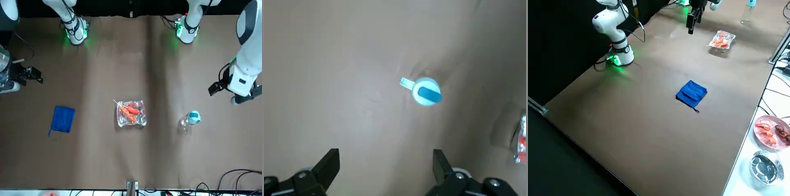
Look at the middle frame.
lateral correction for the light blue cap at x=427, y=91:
Right.
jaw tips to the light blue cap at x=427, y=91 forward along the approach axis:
19.6 cm.
